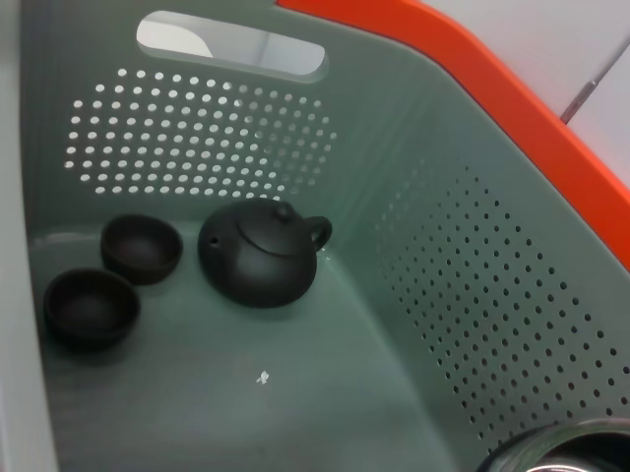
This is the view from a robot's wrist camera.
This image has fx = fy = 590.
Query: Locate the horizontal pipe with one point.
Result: I can't tell, because I don't see any horizontal pipe.
